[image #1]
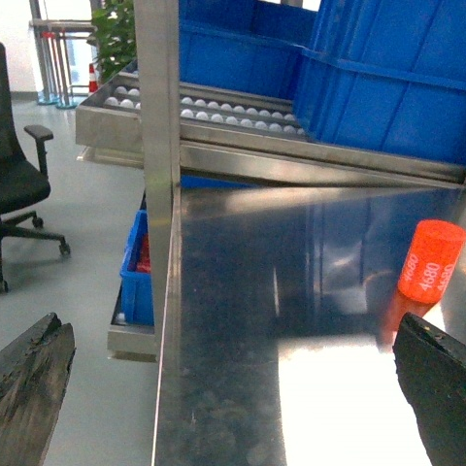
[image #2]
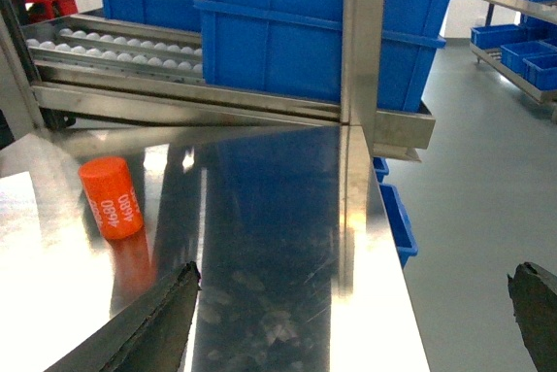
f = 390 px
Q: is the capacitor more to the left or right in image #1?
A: right
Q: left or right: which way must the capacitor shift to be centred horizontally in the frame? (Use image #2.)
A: right
